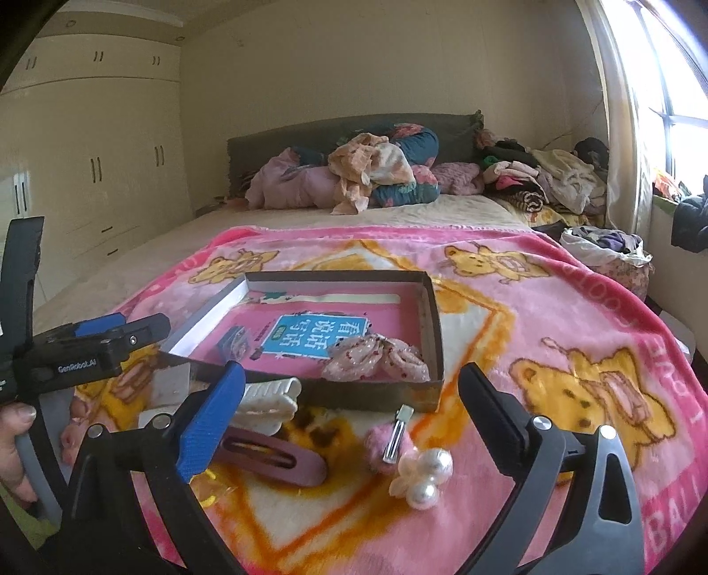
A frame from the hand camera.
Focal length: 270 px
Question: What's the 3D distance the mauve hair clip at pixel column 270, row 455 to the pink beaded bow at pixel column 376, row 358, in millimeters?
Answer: Estimated: 115 millimeters.

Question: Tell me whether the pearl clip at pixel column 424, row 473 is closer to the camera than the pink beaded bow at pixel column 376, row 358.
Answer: Yes.

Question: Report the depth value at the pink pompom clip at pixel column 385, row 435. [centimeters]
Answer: It's 16.5 centimeters away.

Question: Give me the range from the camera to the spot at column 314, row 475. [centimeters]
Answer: The camera is 16.5 centimeters from the spot at column 314, row 475.

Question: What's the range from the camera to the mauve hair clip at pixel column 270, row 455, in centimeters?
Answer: About 17.1 centimeters.

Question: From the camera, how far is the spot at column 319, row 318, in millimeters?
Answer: It's about 358 millimeters away.

